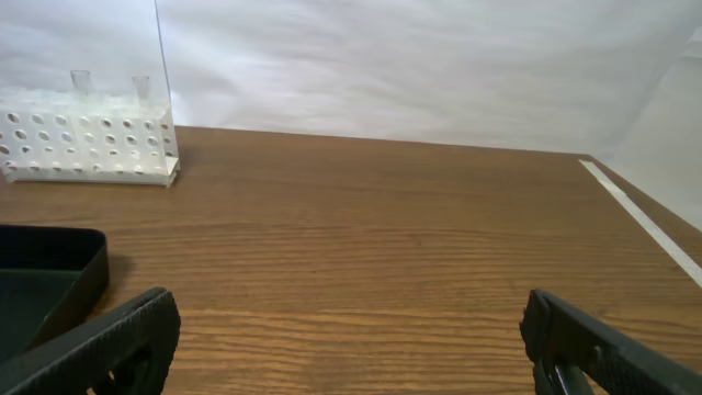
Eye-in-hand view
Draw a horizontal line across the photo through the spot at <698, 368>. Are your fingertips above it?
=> Yes.
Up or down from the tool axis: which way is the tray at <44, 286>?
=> Move down.
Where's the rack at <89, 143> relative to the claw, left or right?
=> The rack at <89, 143>? left.
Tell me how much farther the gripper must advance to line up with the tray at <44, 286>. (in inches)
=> About 5.8 in.
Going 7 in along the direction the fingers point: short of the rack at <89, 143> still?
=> Yes
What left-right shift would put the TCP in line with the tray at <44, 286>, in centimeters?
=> Around 25.6 cm left.
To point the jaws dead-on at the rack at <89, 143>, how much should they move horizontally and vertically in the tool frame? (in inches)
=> You'd move 11.9 in left and 2.4 in down.
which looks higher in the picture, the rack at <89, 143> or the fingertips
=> The rack at <89, 143> is higher in the picture.
